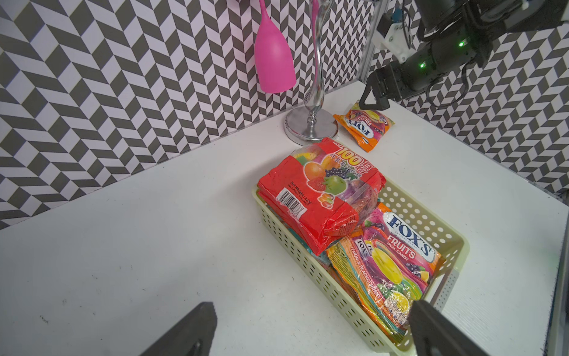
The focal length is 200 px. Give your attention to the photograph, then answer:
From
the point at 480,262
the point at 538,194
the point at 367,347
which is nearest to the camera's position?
the point at 367,347

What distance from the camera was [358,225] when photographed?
0.31 meters

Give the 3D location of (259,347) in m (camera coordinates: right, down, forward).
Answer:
(-0.034, 0.217, 0.273)

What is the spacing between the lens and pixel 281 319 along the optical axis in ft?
0.96

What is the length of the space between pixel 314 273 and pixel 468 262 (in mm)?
302

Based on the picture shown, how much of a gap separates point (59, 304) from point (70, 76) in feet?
1.00

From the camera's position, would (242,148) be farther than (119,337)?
Yes

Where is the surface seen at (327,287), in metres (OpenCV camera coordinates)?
(0.064, 0.152, 0.291)

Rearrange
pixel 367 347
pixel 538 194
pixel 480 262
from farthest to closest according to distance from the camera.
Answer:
1. pixel 538 194
2. pixel 480 262
3. pixel 367 347

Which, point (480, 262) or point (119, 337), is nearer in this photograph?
point (119, 337)

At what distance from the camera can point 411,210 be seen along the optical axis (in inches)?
13.80

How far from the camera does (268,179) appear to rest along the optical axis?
31.7cm

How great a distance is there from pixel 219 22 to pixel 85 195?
40.2 cm

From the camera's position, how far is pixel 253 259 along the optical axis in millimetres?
347

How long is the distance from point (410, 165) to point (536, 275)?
301 millimetres

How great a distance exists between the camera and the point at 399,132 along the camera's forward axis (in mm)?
596

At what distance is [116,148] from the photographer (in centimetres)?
41.8

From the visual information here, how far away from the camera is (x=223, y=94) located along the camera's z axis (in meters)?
0.49

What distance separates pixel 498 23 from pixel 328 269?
1.234 feet

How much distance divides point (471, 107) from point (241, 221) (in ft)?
2.46

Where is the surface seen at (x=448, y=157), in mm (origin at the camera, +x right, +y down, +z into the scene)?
(456, -53, 536)

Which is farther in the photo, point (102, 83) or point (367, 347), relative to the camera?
point (102, 83)

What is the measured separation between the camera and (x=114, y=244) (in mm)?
364
